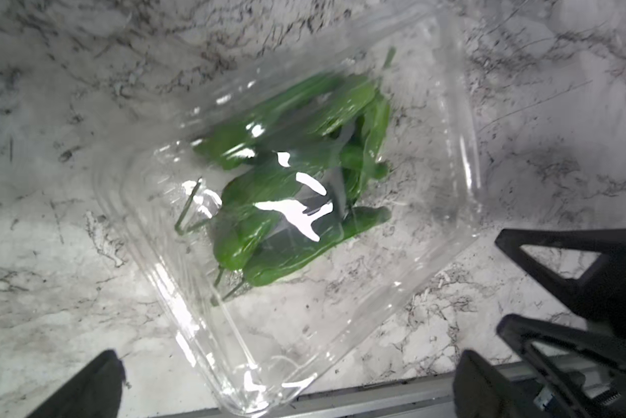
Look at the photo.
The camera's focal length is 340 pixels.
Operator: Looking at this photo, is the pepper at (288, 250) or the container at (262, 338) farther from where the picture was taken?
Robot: The container
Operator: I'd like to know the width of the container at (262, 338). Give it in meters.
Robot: Around 0.252 meters
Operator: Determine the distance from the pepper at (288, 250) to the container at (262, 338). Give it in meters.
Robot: Around 0.075 meters
